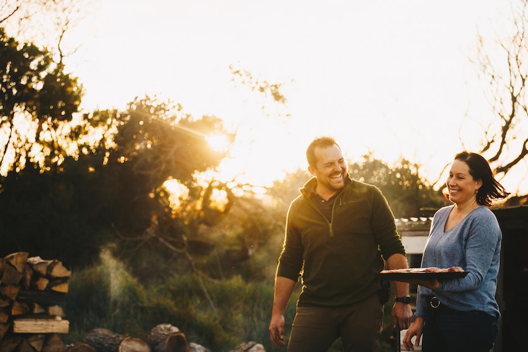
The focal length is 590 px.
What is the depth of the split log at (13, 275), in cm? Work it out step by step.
Edges: (3, 273), (21, 278)
Actual size ≈ 26.9 cm
Apparent size = √((21 − 3)² + (278 − 273)²) = 19 px
Distance from the camera = focal length × actual size / apparent size = 590 × 26.9 / 19 = 835.3 cm
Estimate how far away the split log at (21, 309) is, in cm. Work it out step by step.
Edges: (11, 308), (29, 308)
Actual size ≈ 25.8 cm
Apparent size = 29 − 11 = 18 px
Distance from the camera = focal length × actual size / apparent size = 590 × 25.8 / 18 = 845.7 cm
